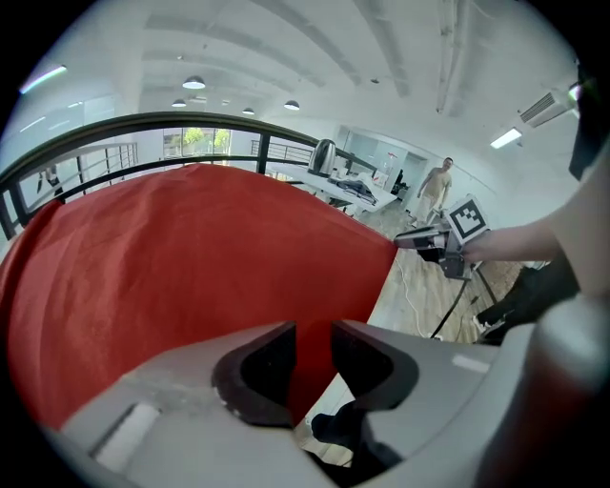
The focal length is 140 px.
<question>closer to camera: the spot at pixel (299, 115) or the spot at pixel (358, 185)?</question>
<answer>the spot at pixel (358, 185)</answer>
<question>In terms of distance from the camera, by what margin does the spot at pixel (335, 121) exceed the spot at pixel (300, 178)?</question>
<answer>340.3 cm farther.</answer>
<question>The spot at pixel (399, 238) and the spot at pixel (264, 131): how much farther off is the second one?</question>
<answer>Close to 42.9 cm.</answer>
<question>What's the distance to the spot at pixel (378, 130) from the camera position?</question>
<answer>Maybe 355.0 cm.</answer>
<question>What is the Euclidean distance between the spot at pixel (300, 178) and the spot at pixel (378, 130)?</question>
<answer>About 499.8 cm, straight-line.</answer>
